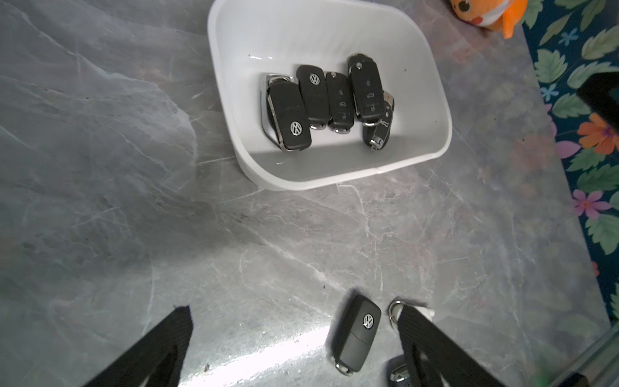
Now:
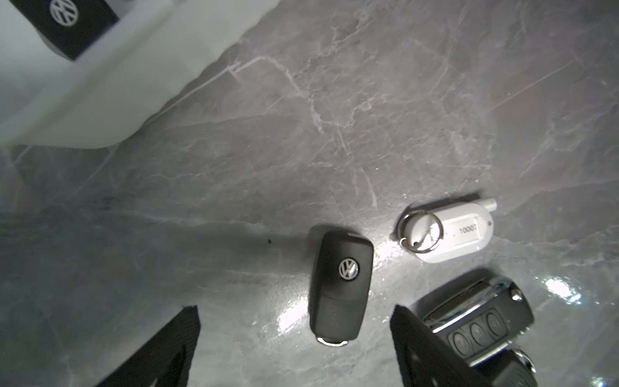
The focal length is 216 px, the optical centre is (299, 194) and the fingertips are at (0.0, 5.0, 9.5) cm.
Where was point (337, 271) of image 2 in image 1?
[363, 320]
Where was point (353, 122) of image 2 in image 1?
[382, 239]
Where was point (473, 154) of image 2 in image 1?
[427, 282]
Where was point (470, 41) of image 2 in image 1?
[433, 227]
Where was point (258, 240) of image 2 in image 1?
[318, 283]
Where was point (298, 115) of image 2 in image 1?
[359, 223]
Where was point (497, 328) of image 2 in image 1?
out of view
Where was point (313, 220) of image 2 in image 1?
[350, 284]
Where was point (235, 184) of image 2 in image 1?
[318, 243]
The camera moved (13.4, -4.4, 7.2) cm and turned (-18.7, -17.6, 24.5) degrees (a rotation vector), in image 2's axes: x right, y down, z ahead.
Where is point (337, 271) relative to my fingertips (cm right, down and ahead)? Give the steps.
Match in image 1: (363, 320)
Lens distortion: small
Corrected for the turn = (363, 320) rotated by (18.7, 17.6, -24.5) degrees = (469, 200)
Shift in x = 469 − 337 = 132 px
Pixels from centre = 469 − 299 = 170 px
Depth = (focal length × move right − pixels from centre × move ahead) / shift = (216 × 13.4 − 170 × 7.2) / 132 = (2894.4 − 1224) / 132 = 1670.4 / 132 = 12.7 cm
Right of the camera ≈ 2.2 cm
Down from the camera ≈ 4.2 cm
From the fingertips = (right, down, depth) − fingertips = (2.2, 4.2, 12.7) − (0.0, 5.0, 9.5) = (2.2, -0.8, 3.2) cm
Between the fingers? no
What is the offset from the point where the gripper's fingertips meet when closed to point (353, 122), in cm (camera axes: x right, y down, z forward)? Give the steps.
Match in image 1: (382, 239)
Lens distortion: small
Corrected for the turn = (382, 239) rotated by (18.7, 17.6, -24.5) degrees = (470, 108)
Shift in x = 470 − 353 = 117 px
Pixels from centre = 470 − 299 = 171 px
Depth = (focal length × move right − pixels from centre × move ahead) / shift = (216 × 13.4 − 171 × 7.2) / 117 = (2894.4 − 1231.2) / 117 = 1663.2 / 117 = 14.2 cm
Right of the camera ≈ 3.5 cm
Down from the camera ≈ -4.5 cm
From the fingertips = (right, down, depth) − fingertips = (3.5, -4.5, 14.2) − (0.0, 5.0, 9.5) = (3.5, -9.5, 4.7) cm
Between the fingers? no
